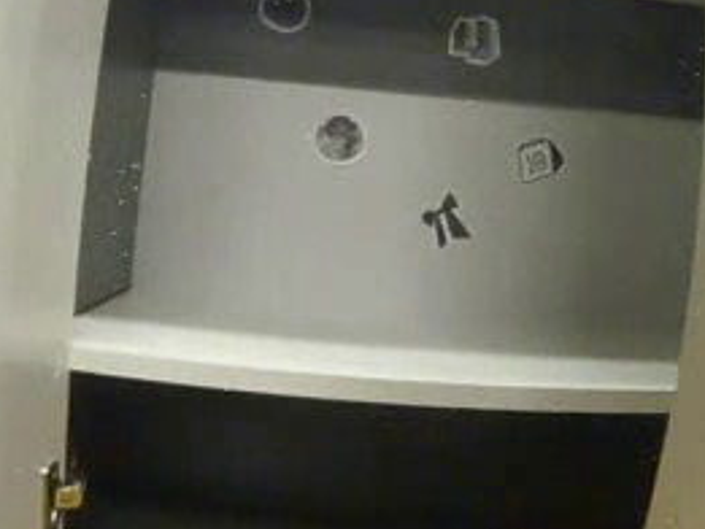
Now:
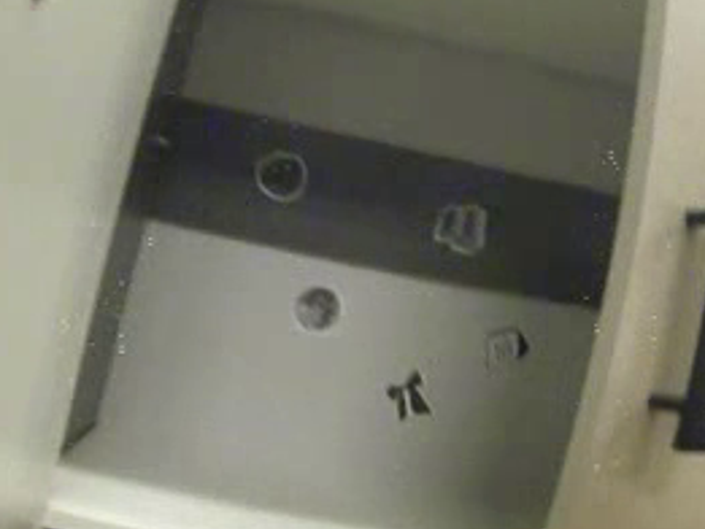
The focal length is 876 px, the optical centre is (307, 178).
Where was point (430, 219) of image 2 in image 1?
[443, 35]
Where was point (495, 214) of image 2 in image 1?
[507, 24]
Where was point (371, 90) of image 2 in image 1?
out of view
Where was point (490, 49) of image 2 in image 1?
out of view
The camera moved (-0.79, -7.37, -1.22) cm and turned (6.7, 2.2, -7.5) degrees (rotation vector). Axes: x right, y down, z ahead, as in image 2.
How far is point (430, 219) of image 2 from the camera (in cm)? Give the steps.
Same point in image 1: (443, 35)
Lens distortion: too large to triangulate
Depth by eye ~ 72.7 cm
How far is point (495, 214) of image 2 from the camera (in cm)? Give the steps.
Same point in image 1: (507, 24)
Lens distortion: too large to triangulate
Depth by eye ~ 73.1 cm
